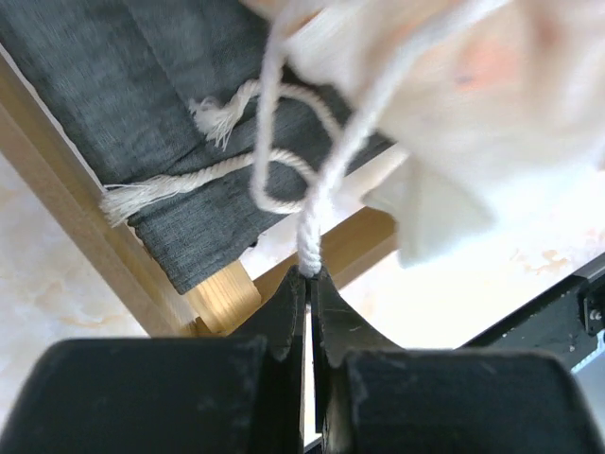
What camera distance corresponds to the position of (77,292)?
0.23 meters

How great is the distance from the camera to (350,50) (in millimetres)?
100

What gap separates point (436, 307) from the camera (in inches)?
14.51

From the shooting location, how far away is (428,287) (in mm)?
359

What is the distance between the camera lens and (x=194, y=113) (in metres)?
0.17

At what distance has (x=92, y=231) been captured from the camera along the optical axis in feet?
0.44

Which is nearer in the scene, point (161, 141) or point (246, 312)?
point (161, 141)

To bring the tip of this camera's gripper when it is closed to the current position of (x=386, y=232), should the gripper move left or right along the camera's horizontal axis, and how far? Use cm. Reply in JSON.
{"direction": "right", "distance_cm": 4.3}

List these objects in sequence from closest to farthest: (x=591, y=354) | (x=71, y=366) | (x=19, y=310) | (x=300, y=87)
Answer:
(x=71, y=366) → (x=300, y=87) → (x=19, y=310) → (x=591, y=354)

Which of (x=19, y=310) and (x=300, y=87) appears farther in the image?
(x=19, y=310)

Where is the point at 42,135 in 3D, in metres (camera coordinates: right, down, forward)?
(-0.095, -0.033, 0.130)

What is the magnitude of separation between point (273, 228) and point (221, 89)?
12.4 cm

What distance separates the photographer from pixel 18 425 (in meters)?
0.03

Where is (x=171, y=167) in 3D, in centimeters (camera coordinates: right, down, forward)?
(-6.2, -2.7, 16.7)

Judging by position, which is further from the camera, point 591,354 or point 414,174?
point 591,354

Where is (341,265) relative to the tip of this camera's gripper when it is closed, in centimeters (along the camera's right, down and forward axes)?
(1.7, 0.1, 4.9)

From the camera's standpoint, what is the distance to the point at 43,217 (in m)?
0.22

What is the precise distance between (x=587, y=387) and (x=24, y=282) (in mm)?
667

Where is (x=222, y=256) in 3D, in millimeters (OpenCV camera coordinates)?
(-42, 15, 185)

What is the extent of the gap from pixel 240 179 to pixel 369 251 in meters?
0.08

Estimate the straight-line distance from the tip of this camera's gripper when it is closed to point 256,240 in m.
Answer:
0.06

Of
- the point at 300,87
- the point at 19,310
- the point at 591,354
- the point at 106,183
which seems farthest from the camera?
the point at 591,354

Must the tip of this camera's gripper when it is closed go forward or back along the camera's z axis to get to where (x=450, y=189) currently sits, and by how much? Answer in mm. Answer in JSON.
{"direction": "back", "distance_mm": 34}

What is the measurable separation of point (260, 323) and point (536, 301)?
17.98 inches

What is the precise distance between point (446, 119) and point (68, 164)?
0.14 metres

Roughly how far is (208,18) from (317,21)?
0.10 metres

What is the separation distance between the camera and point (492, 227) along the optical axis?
0.11 meters
